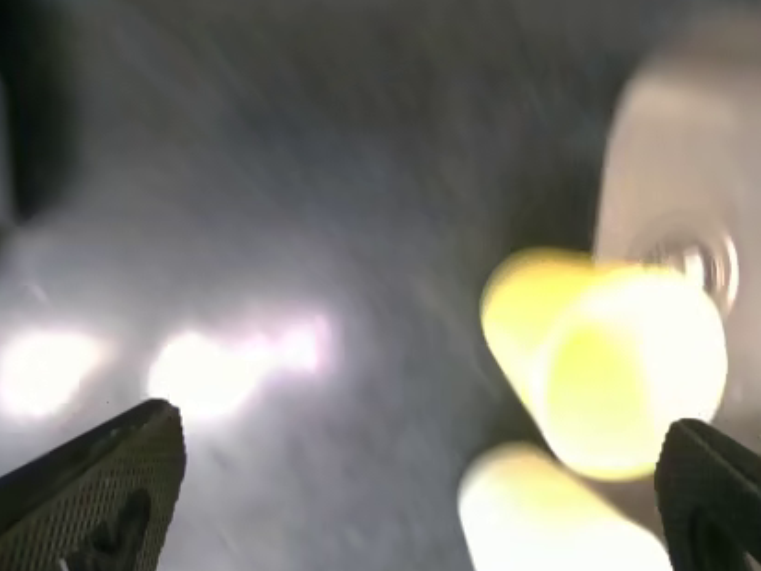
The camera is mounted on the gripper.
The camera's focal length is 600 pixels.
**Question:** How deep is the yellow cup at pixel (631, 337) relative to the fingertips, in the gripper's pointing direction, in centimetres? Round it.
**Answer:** 14

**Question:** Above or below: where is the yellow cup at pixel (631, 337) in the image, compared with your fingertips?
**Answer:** above

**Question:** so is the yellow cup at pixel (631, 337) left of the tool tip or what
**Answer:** no

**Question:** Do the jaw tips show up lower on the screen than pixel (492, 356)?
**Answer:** yes

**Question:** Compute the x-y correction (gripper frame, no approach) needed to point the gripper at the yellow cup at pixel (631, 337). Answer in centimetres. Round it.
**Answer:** right 9, down 6

